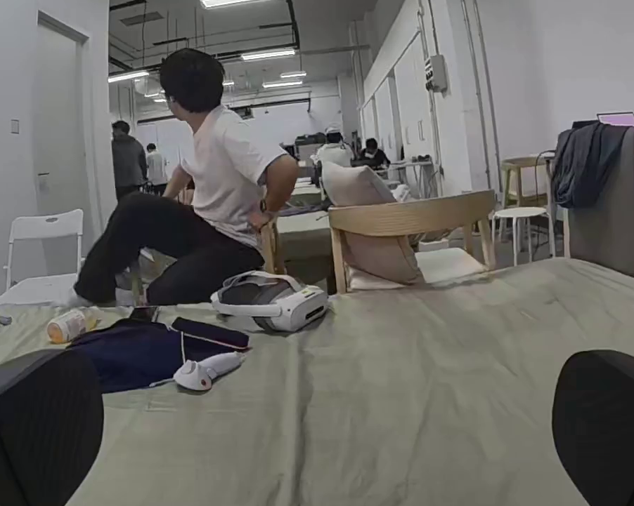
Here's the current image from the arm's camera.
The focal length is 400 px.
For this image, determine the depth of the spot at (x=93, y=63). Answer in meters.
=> 3.194 meters from the camera.
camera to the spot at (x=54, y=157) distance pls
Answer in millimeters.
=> It's 2784 millimeters away.
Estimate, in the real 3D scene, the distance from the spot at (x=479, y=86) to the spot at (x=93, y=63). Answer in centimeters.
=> 384.7 centimeters or so.
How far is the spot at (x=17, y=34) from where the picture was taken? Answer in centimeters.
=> The camera is 205.8 centimeters from the spot at (x=17, y=34).
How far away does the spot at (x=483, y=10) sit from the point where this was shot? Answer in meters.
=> 3.248 meters or so.
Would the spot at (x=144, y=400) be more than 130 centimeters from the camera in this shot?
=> no
